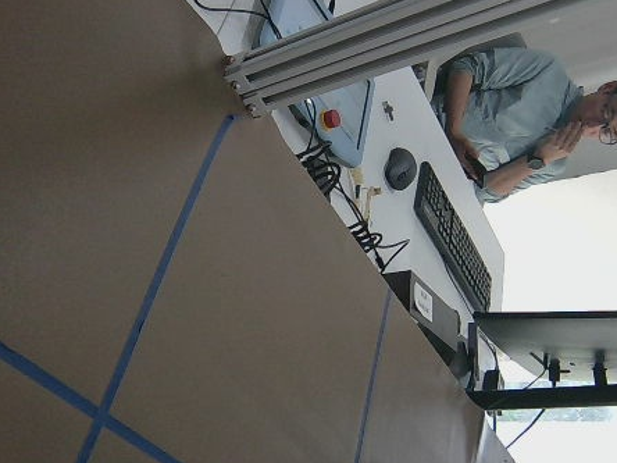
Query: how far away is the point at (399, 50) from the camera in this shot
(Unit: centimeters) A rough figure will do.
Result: 61
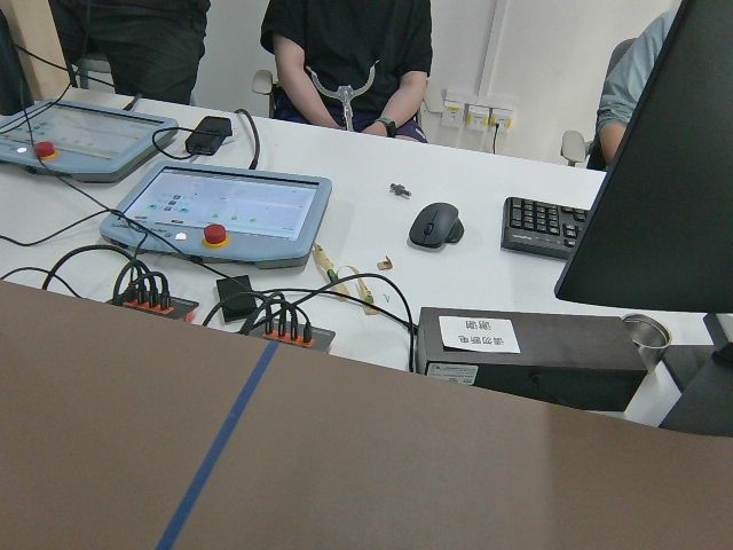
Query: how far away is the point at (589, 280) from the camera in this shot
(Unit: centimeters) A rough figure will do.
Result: 49
